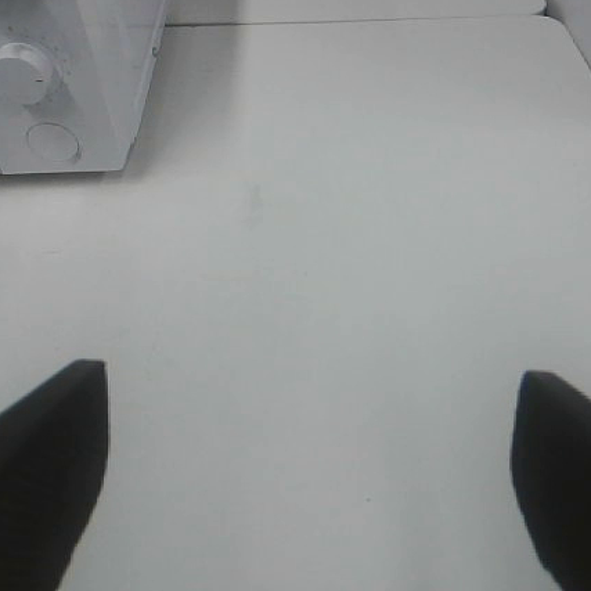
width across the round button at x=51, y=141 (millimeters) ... 35
